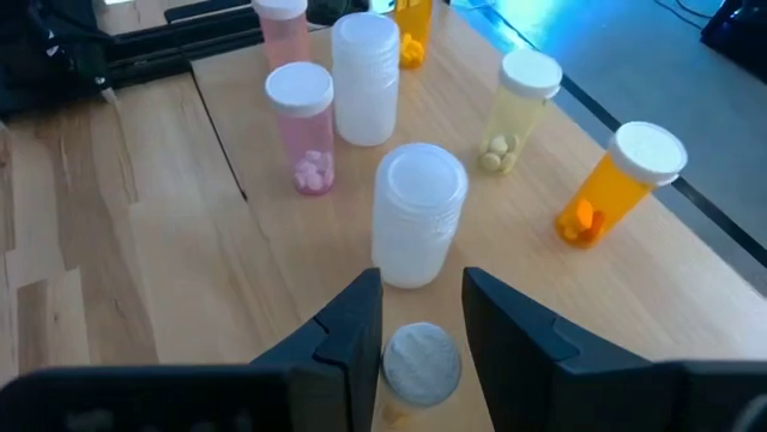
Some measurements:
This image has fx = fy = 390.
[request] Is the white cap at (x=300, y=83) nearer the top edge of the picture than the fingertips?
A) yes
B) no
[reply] A
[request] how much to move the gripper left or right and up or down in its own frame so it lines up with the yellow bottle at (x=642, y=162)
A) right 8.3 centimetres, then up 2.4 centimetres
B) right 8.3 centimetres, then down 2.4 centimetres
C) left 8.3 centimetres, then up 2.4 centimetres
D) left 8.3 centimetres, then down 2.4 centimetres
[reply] A
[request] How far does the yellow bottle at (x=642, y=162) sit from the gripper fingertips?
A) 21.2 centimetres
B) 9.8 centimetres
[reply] B
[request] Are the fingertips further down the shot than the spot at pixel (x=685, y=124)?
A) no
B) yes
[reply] B
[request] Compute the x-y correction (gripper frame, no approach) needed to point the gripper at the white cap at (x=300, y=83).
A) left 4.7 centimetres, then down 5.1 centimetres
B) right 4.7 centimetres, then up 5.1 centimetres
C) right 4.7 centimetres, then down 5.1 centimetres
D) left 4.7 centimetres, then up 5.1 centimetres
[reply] D
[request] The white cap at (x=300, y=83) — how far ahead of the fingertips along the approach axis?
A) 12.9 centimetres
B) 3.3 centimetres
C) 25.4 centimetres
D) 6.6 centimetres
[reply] D
